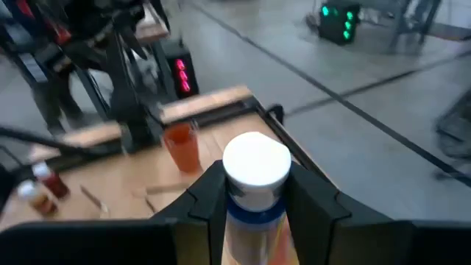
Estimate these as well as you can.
- After swapping the positions of the white cap near [255, 157] and the red bottle near [48, 177] in an editor, which side of the white cap near [255, 157] is the red bottle near [48, 177] on, right or left?
- right
- After exchanging the positions of the white cap near [255, 157] and the red bottle near [48, 177], would the camera see the red bottle near [48, 177] as the more distant of the two?
- no
- If a tracker's offset is estimated x minus true x (rightward positive), and it put the estimate on the red bottle near [48, 177] when the truth was the white cap near [255, 157], is the offset negative or positive?
- negative
